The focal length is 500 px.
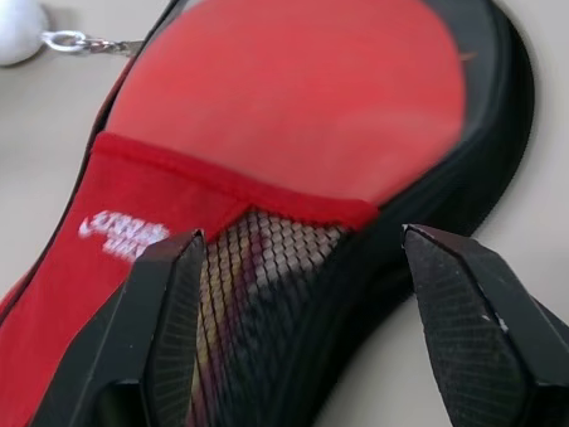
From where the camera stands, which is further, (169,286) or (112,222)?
(112,222)

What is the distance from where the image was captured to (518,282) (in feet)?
0.251

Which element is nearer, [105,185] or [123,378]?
[123,378]

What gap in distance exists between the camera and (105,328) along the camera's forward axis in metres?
0.067

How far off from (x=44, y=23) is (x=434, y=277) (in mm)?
255

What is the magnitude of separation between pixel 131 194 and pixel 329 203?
6.5 centimetres

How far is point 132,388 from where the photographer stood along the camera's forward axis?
0.195 ft

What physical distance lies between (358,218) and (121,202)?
7.7 cm

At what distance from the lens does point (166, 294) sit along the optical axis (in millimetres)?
72

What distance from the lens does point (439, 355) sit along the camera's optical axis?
0.289 ft

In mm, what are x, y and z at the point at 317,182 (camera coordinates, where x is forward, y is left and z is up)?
(158, -10, 10)

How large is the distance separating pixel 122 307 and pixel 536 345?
5.6 cm

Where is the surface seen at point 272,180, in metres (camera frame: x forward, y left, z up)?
(0.161, 0.004, 0.011)

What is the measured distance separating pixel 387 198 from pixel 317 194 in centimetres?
2.1

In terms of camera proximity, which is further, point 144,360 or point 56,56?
point 56,56

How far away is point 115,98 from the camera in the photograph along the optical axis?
197mm

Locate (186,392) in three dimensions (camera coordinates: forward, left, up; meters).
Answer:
(0.078, 0.015, -0.028)

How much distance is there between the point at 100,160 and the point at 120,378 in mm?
125

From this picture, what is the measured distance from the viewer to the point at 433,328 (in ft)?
0.301

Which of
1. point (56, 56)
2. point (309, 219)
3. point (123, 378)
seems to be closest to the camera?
point (123, 378)

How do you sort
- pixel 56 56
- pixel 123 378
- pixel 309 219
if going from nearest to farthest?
pixel 123 378 < pixel 309 219 < pixel 56 56

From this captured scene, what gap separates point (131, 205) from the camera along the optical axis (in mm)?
160

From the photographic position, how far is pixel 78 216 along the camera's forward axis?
164 mm
